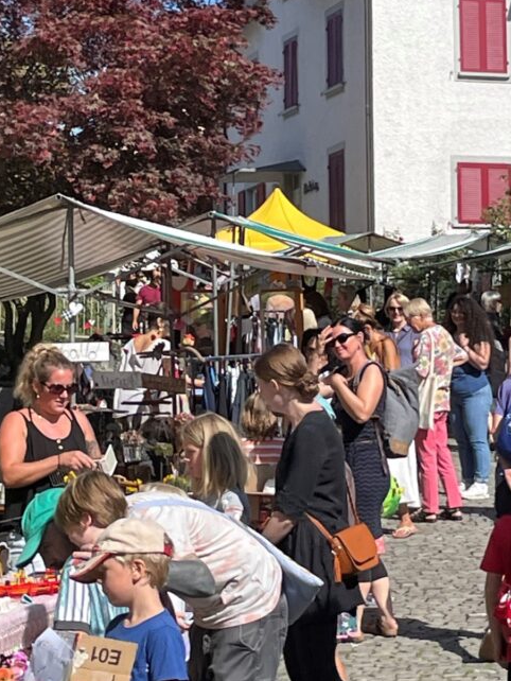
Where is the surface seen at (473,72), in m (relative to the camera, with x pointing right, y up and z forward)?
(4.52, 5.56, 33.27)

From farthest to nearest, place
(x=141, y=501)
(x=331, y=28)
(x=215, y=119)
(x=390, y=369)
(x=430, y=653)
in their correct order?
(x=331, y=28) > (x=215, y=119) > (x=390, y=369) > (x=430, y=653) > (x=141, y=501)

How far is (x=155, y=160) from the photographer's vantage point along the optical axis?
22744 millimetres

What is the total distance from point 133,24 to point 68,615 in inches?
707

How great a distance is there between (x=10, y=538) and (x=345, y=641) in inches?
100

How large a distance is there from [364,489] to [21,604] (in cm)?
326

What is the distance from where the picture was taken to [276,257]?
48.9 feet

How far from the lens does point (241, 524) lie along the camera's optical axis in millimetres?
5252

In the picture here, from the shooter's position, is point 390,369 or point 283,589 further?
point 390,369

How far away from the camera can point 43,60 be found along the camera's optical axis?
22317 mm

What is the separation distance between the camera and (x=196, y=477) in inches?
246

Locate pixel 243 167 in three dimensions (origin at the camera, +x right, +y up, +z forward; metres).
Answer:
(-0.30, 4.29, 39.95)

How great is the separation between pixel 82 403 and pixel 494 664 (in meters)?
8.67

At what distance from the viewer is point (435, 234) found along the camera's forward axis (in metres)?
32.4

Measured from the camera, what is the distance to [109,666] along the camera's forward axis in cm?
434

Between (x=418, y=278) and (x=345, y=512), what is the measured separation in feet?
78.0

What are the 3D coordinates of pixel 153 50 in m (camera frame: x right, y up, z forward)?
(-1.43, 4.05, 22.49)

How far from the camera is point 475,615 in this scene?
9982mm

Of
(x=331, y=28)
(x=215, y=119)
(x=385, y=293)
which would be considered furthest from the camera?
(x=331, y=28)

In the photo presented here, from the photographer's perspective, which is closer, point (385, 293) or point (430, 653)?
point (430, 653)

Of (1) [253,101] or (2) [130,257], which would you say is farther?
(1) [253,101]

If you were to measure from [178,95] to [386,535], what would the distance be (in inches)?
438

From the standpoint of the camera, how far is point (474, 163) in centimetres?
3349
